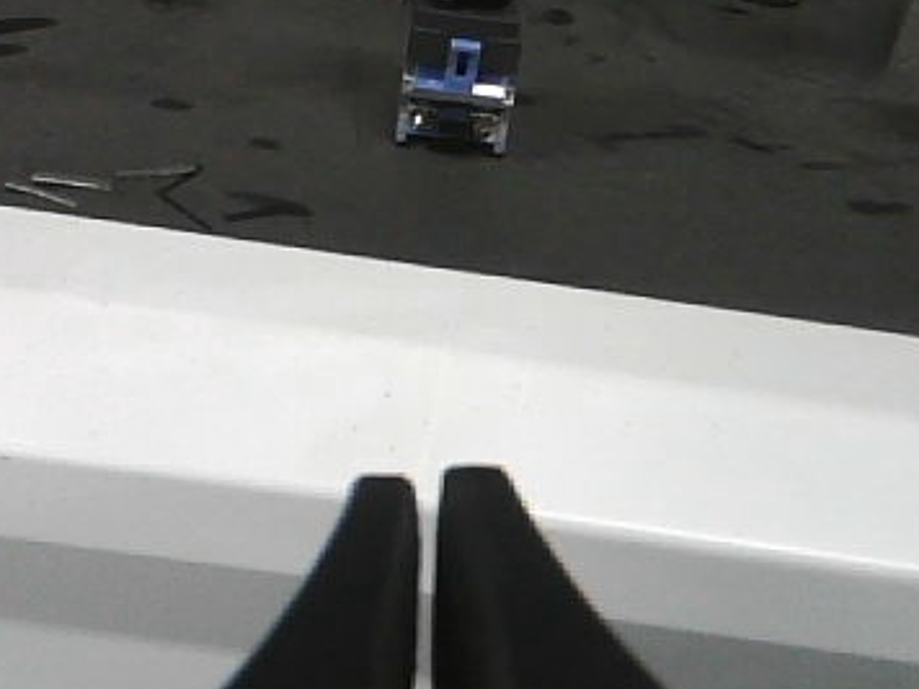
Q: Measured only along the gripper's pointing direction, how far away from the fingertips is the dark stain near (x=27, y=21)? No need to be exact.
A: ~11 in
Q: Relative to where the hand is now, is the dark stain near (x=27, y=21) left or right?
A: left
